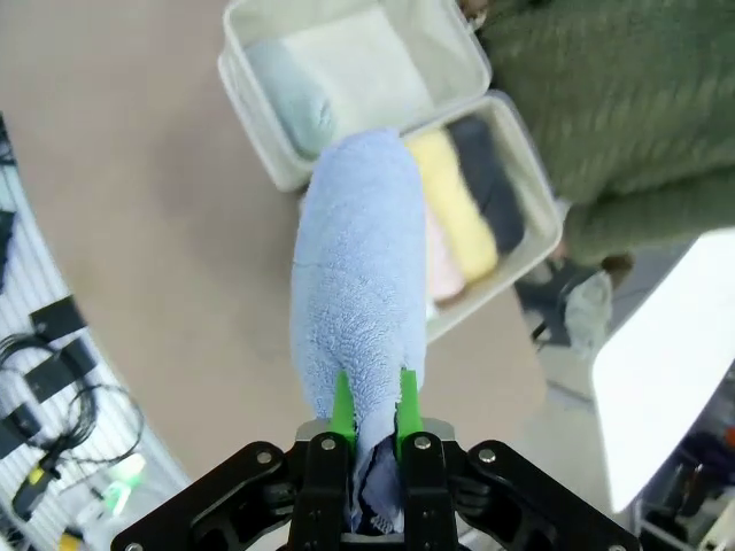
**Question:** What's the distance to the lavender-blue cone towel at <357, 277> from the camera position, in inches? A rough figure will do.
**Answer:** 6

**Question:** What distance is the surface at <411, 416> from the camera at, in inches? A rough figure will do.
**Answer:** 5

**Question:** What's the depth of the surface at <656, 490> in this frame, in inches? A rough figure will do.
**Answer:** 84

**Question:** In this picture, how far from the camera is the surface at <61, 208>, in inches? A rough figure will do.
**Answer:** 18

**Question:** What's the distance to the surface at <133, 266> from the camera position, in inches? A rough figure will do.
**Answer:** 19

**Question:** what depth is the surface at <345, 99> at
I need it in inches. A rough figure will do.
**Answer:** 22

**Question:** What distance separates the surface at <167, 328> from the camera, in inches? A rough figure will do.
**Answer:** 20

